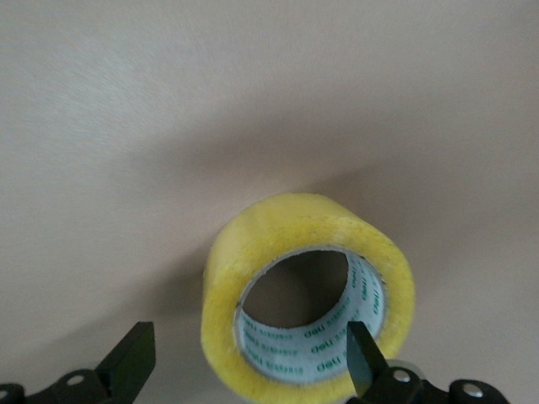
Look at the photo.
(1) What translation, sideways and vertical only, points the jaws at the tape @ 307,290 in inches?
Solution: right 1.3 inches / up 0.1 inches
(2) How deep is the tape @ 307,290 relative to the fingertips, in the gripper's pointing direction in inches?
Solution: 1.9 inches
